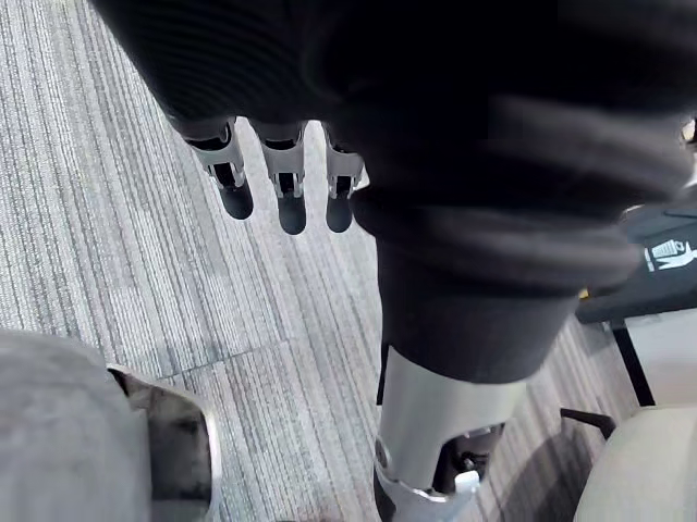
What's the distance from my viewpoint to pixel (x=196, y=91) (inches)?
approximately 3 inches

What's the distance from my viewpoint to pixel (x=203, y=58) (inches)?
approximately 3 inches

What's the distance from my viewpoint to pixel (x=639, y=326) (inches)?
approximately 43 inches

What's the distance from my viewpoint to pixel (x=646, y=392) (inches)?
approximately 41 inches

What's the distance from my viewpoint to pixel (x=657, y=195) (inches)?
approximately 2 inches

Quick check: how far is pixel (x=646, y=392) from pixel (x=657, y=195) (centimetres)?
approximately 137 centimetres

